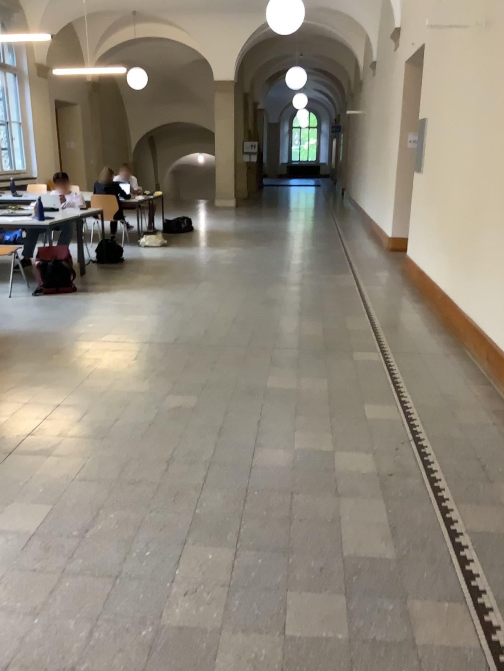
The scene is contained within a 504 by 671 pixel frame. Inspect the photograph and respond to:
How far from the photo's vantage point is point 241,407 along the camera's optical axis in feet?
11.5

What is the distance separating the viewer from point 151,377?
3.96 metres

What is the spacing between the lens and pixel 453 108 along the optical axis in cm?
486

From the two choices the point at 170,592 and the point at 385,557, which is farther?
the point at 385,557

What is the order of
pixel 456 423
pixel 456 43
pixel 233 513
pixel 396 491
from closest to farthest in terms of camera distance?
pixel 233 513 → pixel 396 491 → pixel 456 423 → pixel 456 43

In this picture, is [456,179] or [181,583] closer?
[181,583]

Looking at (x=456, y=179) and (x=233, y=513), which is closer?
(x=233, y=513)

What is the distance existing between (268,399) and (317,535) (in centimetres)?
139

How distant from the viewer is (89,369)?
408 cm

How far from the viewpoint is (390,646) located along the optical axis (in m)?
1.79

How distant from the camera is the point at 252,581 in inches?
80.8

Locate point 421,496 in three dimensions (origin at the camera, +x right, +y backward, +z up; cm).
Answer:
(75, -258, -72)

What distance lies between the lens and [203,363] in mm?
4236

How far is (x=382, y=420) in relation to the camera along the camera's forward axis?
10.9ft

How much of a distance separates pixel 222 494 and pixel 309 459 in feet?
1.75

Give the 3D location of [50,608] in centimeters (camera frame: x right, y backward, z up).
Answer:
(-67, -193, -91)

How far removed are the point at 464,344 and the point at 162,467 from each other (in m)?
2.73

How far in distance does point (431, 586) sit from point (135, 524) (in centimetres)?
116

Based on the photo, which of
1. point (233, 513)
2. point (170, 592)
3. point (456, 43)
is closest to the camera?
point (170, 592)

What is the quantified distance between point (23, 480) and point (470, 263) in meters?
3.63

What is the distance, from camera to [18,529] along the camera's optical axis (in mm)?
2325

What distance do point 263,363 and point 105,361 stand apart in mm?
1158

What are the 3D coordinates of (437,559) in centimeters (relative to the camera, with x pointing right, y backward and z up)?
(70, -218, -84)
